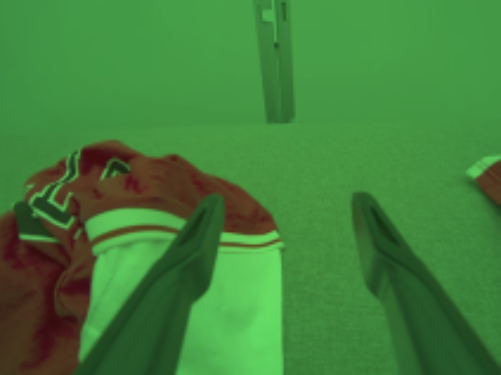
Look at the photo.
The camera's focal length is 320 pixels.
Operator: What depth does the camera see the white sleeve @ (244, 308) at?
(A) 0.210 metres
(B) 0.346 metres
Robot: (A)
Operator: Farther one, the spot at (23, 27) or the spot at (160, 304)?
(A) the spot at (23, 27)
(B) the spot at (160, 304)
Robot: (A)
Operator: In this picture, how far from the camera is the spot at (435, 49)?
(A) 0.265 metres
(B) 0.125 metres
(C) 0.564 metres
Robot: (C)
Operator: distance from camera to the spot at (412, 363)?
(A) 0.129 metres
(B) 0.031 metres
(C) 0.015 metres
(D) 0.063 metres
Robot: (D)
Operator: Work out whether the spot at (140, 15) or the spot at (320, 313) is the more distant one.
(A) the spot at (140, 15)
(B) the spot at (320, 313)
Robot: (A)
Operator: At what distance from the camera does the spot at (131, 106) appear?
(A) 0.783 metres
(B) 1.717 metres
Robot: (A)
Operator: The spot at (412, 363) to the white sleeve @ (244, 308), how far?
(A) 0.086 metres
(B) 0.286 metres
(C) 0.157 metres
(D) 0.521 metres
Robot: (C)
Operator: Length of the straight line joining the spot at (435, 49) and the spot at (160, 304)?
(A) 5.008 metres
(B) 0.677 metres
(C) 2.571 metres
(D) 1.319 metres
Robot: (B)
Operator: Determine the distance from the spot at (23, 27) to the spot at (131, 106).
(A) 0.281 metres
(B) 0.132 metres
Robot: (A)
